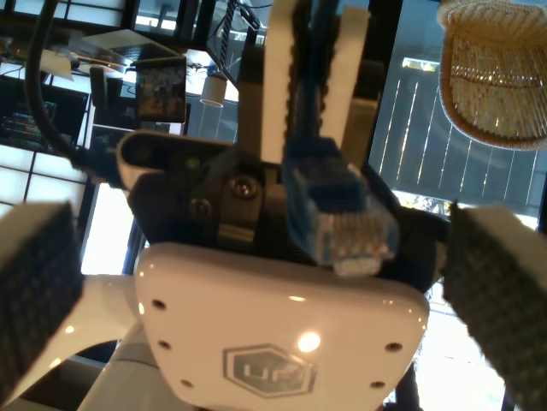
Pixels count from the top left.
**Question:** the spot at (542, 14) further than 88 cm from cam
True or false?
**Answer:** true

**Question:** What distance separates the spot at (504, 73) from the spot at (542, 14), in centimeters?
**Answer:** Estimated: 33.4 cm.

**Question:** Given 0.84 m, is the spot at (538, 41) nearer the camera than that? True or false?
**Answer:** false

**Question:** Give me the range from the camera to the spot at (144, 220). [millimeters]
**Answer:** Somewhere near 163 mm.

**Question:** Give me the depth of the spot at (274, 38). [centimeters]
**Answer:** Around 12.3 cm.

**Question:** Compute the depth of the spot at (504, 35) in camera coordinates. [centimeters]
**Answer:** The camera is 209.0 cm from the spot at (504, 35).

